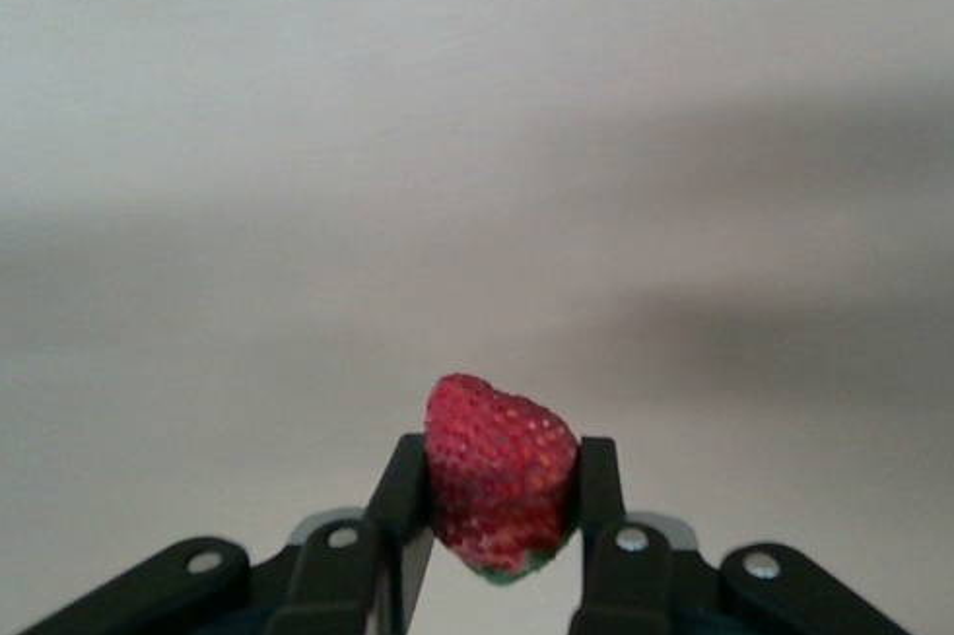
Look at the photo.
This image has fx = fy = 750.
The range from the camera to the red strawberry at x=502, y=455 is 14 cm.
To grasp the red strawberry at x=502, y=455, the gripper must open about 3 cm.
